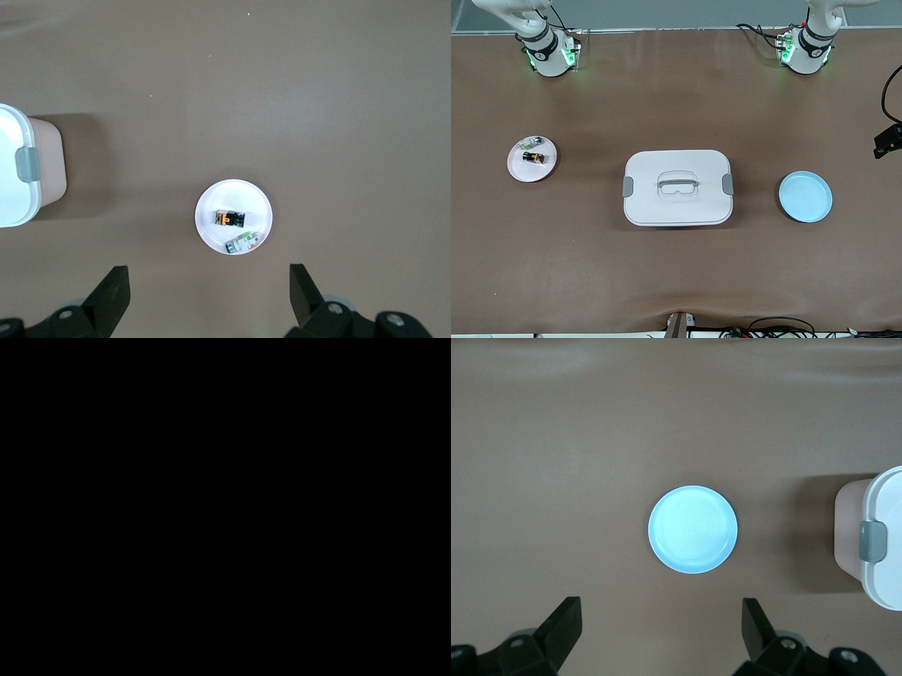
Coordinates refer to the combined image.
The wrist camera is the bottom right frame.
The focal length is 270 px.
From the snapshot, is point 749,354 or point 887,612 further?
point 887,612

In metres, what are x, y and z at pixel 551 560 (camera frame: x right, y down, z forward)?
(-0.281, 0.111, 0.599)

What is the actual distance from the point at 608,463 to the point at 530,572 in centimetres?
30.1

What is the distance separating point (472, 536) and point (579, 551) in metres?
0.24

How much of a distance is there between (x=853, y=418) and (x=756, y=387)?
213 mm

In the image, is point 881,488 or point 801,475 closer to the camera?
point 881,488

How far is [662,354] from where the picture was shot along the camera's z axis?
55.7cm

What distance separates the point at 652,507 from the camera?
58.6cm

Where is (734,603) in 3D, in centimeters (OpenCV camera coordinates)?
(12.3, 20.6, 60.2)

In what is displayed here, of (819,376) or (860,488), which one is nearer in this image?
(860,488)

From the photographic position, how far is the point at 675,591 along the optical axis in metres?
0.60

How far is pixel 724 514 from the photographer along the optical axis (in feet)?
1.89

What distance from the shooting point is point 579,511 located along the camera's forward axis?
1.932 feet

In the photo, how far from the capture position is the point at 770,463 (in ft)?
1.88

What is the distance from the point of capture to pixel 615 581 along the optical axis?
602mm

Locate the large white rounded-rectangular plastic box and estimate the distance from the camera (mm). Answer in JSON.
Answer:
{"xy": [882, 550], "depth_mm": 428}

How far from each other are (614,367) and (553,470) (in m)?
0.25

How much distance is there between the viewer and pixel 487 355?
0.56 metres
